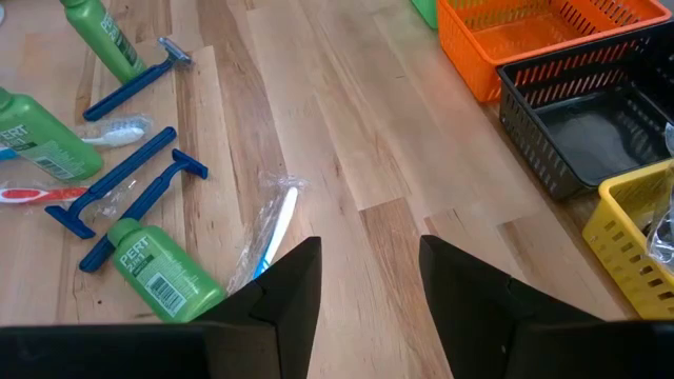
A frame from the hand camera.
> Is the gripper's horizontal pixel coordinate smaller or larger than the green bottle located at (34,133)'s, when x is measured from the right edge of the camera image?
Smaller
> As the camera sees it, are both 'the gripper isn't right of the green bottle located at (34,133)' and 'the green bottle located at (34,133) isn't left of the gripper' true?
No
